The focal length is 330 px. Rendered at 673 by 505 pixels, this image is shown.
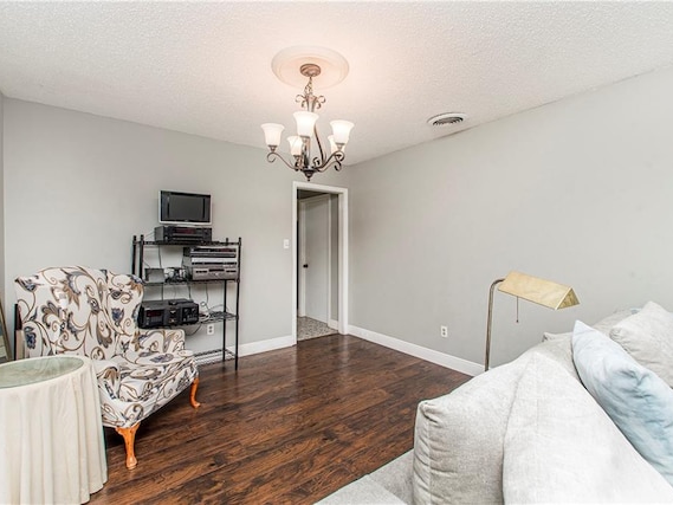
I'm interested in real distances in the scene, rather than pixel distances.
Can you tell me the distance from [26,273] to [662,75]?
475 centimetres

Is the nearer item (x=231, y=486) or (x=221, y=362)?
(x=231, y=486)

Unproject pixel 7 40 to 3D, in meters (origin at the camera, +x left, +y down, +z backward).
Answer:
(1.87, -1.20, -1.86)

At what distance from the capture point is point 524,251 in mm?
2858

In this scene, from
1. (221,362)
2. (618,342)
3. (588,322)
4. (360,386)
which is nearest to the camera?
(618,342)

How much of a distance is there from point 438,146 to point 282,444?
3060 millimetres

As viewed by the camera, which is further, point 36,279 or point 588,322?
point 588,322

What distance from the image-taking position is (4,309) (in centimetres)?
247

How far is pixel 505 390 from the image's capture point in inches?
37.3

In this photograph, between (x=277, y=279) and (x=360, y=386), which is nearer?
(x=360, y=386)

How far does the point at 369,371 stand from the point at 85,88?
10.9 feet

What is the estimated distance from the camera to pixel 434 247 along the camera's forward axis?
357 centimetres

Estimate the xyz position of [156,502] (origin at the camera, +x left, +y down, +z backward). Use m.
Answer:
(0.88, 1.22, -1.61)

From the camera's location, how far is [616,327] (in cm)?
138

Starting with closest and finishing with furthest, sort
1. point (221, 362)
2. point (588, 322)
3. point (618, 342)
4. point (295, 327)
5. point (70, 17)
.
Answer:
point (618, 342)
point (70, 17)
point (588, 322)
point (221, 362)
point (295, 327)

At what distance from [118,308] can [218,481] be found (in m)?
1.46

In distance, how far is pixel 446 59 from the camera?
207cm

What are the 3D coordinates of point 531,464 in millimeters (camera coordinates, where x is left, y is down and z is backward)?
(-416, 453, -727)

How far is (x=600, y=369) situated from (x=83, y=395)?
217 cm

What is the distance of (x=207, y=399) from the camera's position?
8.77 ft

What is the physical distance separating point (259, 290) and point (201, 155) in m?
1.60

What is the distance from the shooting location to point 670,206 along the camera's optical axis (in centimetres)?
217

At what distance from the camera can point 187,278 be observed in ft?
10.2
